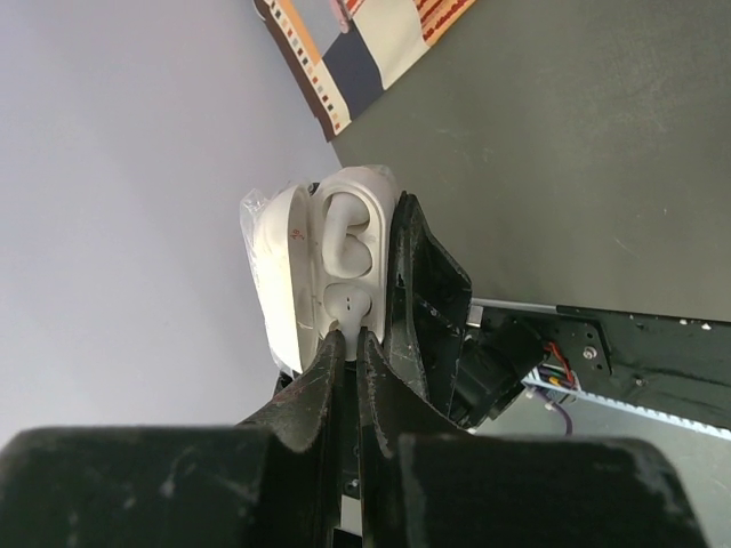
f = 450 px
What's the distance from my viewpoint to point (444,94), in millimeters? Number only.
464

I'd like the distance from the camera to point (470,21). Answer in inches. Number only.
15.7

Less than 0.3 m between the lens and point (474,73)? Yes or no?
No.

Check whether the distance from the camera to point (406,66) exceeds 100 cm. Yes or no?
No.

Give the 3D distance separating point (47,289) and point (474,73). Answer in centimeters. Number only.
55.5

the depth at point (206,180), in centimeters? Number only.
64.0

